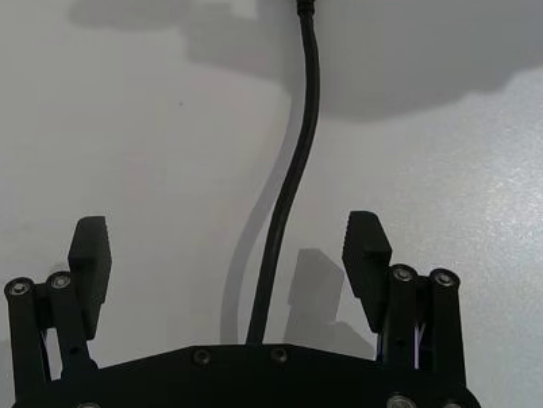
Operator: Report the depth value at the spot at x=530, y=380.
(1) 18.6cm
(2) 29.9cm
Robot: (1) 18.6cm
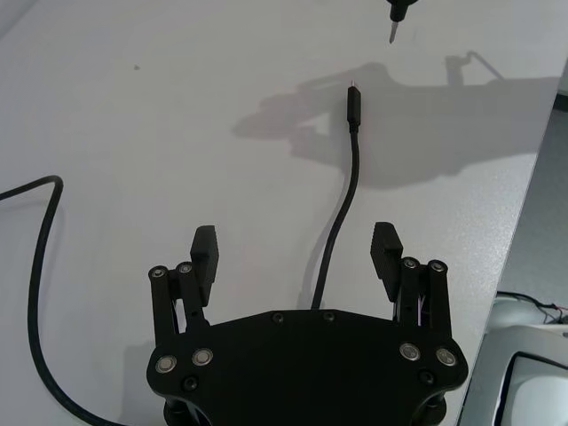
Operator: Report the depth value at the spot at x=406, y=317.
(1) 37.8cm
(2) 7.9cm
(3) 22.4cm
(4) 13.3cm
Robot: (4) 13.3cm
